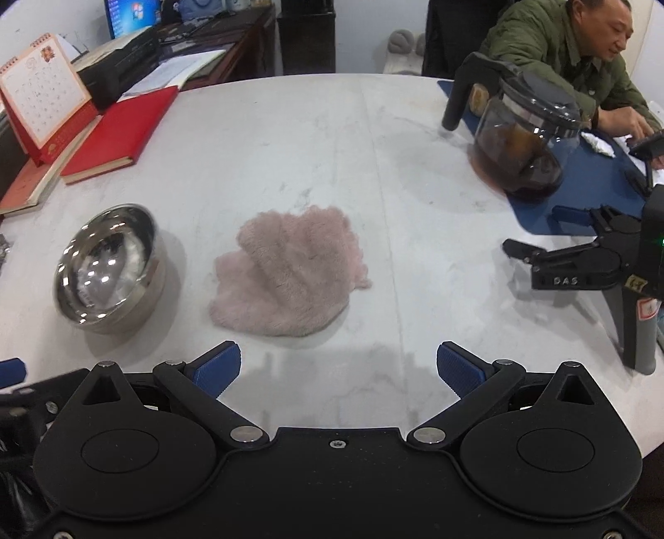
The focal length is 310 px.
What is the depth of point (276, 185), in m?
0.347
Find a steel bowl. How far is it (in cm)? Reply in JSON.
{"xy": [111, 270], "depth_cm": 23.6}
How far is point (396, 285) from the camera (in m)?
0.277
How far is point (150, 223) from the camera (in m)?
0.238
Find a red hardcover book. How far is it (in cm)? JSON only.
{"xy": [118, 139], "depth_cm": 40.6}
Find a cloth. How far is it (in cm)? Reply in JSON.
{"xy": [296, 270], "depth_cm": 23.3}
